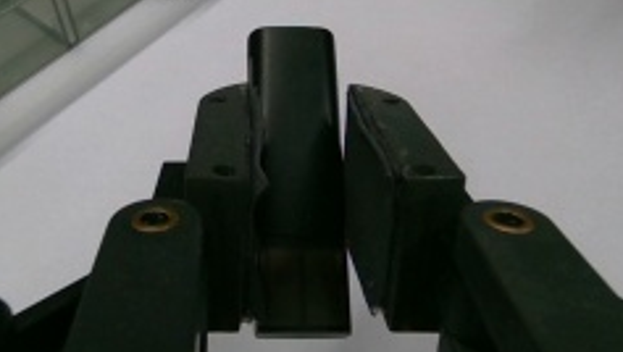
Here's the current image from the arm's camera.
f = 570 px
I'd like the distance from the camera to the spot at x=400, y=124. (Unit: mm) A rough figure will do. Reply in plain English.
That's 91 mm.
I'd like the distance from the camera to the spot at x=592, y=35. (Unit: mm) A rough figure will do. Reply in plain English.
That's 223 mm.
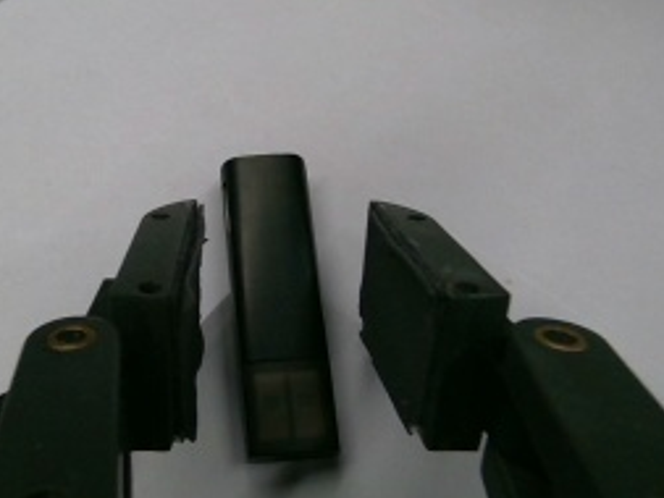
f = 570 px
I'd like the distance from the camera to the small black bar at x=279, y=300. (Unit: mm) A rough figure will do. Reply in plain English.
That's 107 mm.
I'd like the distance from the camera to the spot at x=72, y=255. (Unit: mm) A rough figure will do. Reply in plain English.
That's 115 mm.
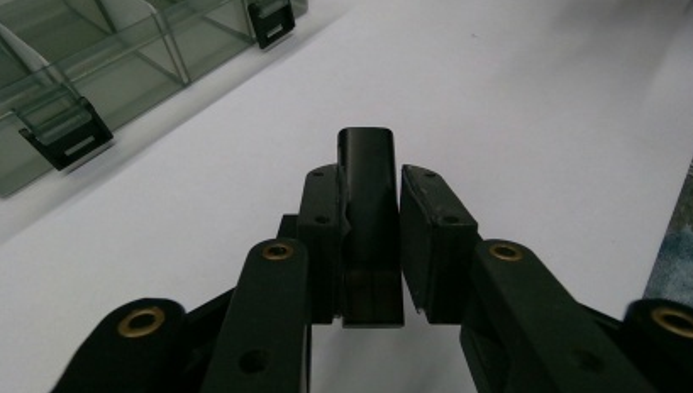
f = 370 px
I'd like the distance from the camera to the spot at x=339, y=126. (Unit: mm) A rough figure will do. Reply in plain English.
That's 178 mm.
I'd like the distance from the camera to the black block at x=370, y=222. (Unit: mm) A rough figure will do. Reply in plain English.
That's 94 mm.
